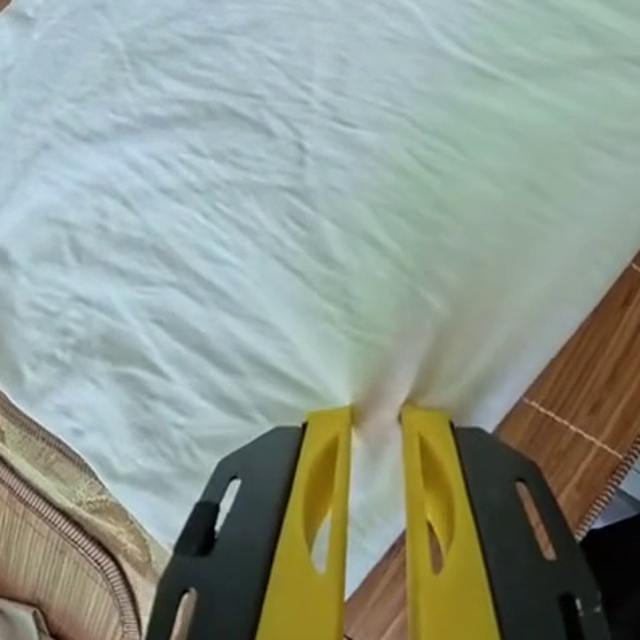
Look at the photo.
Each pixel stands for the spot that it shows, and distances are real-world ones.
Operator: Judging from the image, how far is the spot at 26,273 from the spot at 94,461?
Robot: roughly 12.0 centimeters
Operator: The spot at 94,461 closer than 34 centimeters to the lens?
Robot: yes
Operator: What's the range from the camera to the spot at 602,105?
Robot: roughly 17.6 centimeters
